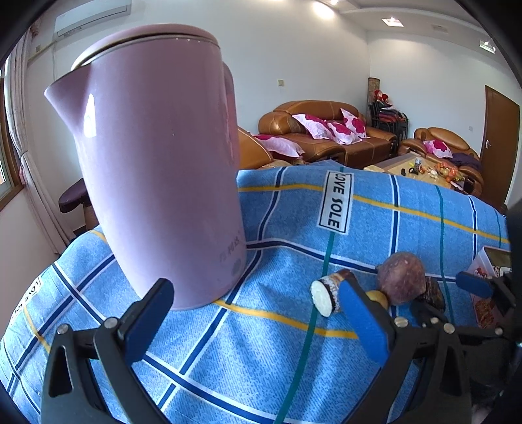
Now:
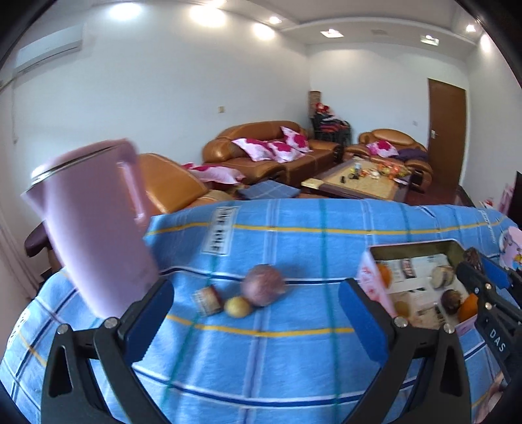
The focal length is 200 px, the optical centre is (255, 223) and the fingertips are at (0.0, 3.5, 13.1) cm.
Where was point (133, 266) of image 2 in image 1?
[223, 234]
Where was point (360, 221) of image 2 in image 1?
[470, 218]
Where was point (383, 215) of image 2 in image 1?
[484, 216]
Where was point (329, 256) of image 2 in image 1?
[444, 251]
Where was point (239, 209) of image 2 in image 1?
[354, 177]
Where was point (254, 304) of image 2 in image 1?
[390, 301]
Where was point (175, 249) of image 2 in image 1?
[271, 215]
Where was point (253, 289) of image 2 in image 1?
[395, 281]
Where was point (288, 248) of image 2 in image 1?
[411, 235]
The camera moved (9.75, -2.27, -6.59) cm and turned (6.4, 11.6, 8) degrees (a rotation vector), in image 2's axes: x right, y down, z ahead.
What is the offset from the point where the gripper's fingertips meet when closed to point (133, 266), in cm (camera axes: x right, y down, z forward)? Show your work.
Match in image 1: (223, 234)
Lens distortion: too large to triangulate
Estimated depth ≈ 20.9 cm
Right of the camera ≈ -15.0 cm
Down from the camera ≈ 5.4 cm
From the fingertips = (right, down, depth) - fingertips = (-15.0, 5.4, 20.9) - (0.0, 3.5, 13.1) = (-15.0, 1.9, 7.8) cm
Would closing now pinch that exact spot? no
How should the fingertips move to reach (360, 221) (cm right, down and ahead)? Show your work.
Match in image 1: (470, 218)
Lens distortion: too large to triangulate
Estimated depth ≈ 27.9 cm
Right of the camera ≈ 16.3 cm
Down from the camera ≈ -0.2 cm
From the fingertips = (right, down, depth) - fingertips = (16.3, -0.2, 27.9) - (0.0, 3.5, 13.1) = (16.3, -3.7, 14.8) cm
Would closing now pinch that exact spot? no
